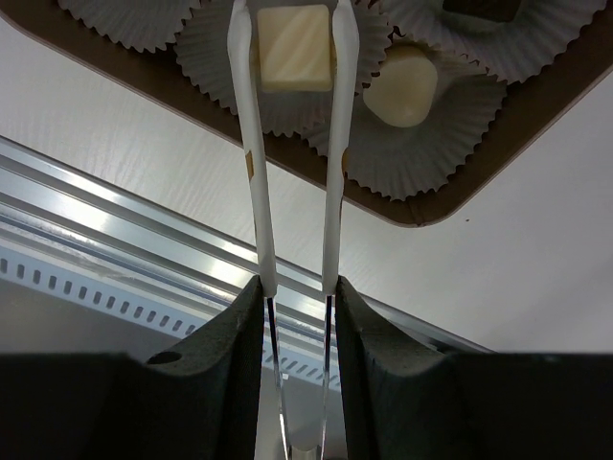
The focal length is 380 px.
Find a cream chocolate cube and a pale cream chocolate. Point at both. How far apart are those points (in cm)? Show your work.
Cream chocolate cube: at (292, 33), depth ~ 12.2 cm
Pale cream chocolate: at (398, 96), depth ~ 16.0 cm
Offset across the image ~ 4.5 cm
Depth offset = 16.0 - 12.2 = 3.8 cm
Total distance = sqrt(offset across the image**2 + depth offset**2) = sqrt(4.5**2 + 3.8**2) = 5.9 cm
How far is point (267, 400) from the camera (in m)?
0.389
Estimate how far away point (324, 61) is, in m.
0.123
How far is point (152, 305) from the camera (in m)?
0.291
